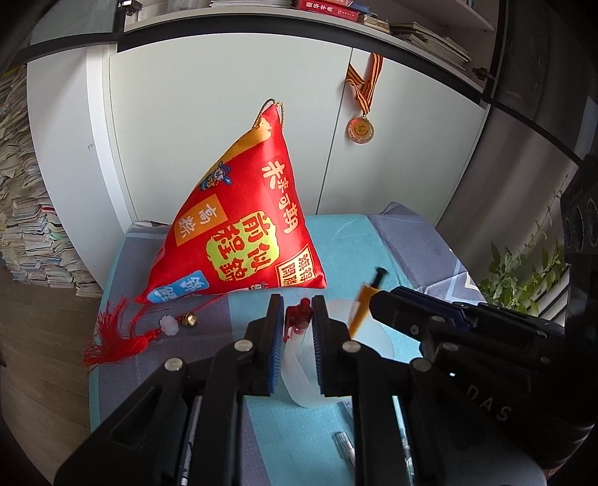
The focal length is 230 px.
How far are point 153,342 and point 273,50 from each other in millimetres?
510

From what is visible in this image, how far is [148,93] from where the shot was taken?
0.314 metres

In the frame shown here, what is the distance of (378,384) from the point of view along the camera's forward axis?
2.26 inches

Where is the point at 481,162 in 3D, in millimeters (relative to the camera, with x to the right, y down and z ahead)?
(658, -298, 600)

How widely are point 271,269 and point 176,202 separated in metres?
0.439

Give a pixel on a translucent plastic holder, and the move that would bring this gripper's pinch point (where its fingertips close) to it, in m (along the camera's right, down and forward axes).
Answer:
(374, 337), offset (0.055, 0.034, 0.024)

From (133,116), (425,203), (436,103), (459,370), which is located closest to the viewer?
(459,370)

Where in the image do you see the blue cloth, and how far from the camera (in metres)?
[392,246], 0.360 metres

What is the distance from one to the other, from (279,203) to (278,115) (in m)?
0.091

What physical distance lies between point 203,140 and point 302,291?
0.387m

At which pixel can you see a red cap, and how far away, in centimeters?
(298, 329), 11.7 centimeters

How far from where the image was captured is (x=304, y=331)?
4.67 inches

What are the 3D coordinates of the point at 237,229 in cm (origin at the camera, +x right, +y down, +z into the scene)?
(-5.1, -1.2, 18.2)

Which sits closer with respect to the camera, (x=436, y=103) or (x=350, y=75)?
(x=350, y=75)

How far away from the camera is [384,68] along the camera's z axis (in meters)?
0.380

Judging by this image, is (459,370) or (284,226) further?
(284,226)

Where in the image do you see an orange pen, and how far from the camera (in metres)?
[364, 303], 0.138 metres

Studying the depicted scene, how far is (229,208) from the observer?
0.586 ft

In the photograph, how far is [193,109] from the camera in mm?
375

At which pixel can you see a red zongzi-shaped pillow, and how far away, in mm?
[239, 220], 181 mm

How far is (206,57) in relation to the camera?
0.302 metres

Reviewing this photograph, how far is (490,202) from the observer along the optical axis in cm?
59.2
